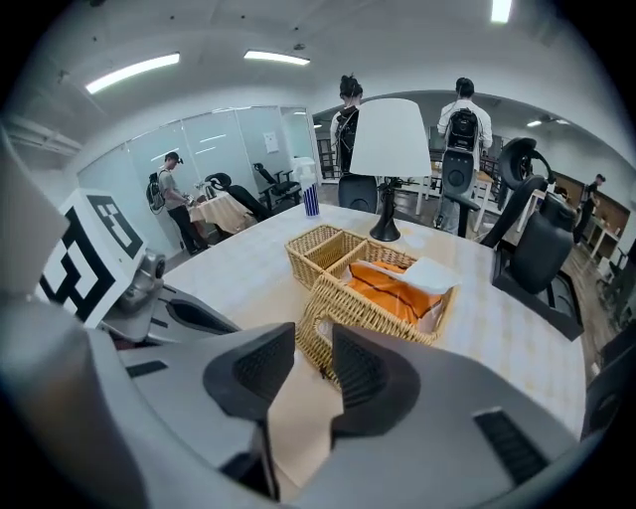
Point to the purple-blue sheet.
There isn't a purple-blue sheet in this view.
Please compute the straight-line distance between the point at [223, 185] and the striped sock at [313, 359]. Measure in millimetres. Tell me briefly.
I don't see the striped sock anywhere in the frame.
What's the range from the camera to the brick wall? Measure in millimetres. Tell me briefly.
I'd need a view that shows the brick wall, and this one doesn't.
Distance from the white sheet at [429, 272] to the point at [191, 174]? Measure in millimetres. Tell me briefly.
Just about 3538 mm.
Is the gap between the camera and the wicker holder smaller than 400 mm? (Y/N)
Y.
